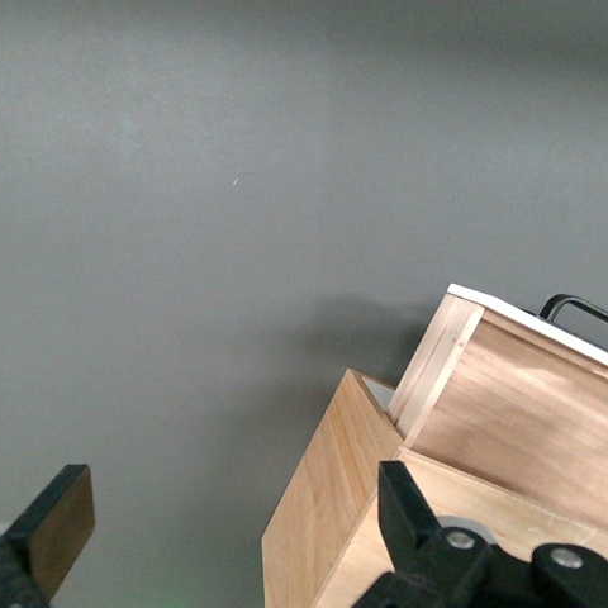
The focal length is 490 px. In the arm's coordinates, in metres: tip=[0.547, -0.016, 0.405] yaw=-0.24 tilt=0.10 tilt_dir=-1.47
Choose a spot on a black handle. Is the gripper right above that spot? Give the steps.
Black handle: pixel (559, 300)
Where the gripper would land: (247, 298)
Gap right in the picture ≈ 0.275 m
Gap up in the picture ≈ 0.015 m
Picture right, in the arm's axes = (cos(yaw), sin(yaw)) = (cos(-0.24), sin(-0.24)) = (0.971, -0.238)
Picture up, in the arm's axes = (-sin(yaw), cos(yaw)) = (0.238, 0.971)
Move = gap right · picture right + gap up · picture up = 0.275 · (0.971, -0.238) + 0.015 · (0.238, 0.971) = (0.271, -0.051) m
Target = tip + move = (0.547, -0.016) + (0.271, -0.051) = (0.818, -0.067) m
Length of the move = √(0.271² + (-0.051)²) = 0.276 m
Lined up (within 0.02 m)? 0.276 ≥ 0.02, so no
